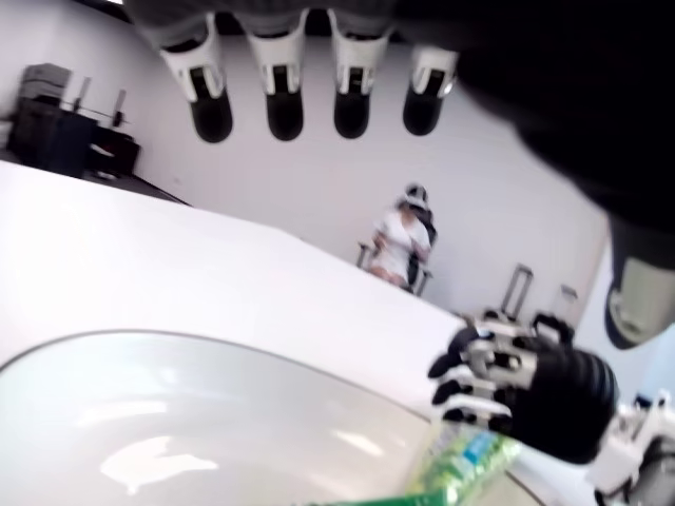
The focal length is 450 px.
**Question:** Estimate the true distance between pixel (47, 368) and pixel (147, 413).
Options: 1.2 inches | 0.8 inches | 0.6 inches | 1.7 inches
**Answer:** 1.7 inches

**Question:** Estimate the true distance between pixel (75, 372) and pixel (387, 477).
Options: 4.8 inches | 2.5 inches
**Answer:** 4.8 inches

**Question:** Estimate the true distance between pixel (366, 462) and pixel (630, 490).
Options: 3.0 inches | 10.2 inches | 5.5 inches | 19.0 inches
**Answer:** 5.5 inches

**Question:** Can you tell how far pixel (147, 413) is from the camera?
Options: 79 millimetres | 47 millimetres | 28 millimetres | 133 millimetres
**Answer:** 133 millimetres

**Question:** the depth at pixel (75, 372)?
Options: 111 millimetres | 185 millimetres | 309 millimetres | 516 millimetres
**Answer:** 111 millimetres

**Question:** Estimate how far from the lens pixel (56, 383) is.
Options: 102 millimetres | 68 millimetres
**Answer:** 102 millimetres

